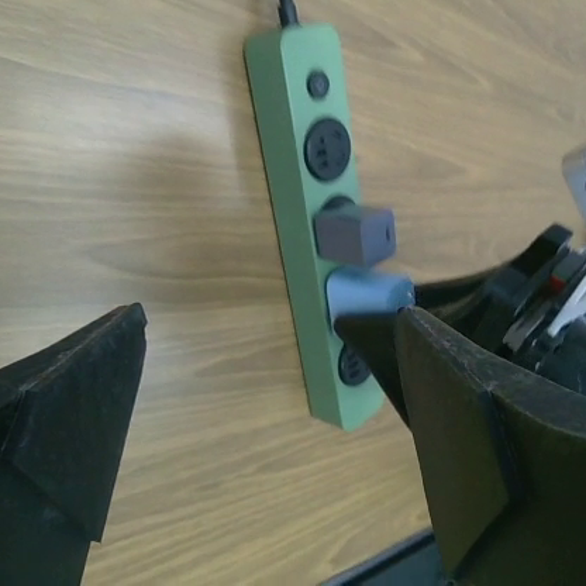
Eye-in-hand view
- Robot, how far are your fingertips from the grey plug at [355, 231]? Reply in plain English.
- From the end effector fingertips to the grey plug at [355, 231] it is 139 mm.
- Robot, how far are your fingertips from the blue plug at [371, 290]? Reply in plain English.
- From the end effector fingertips to the blue plug at [371, 290] it is 153 mm.
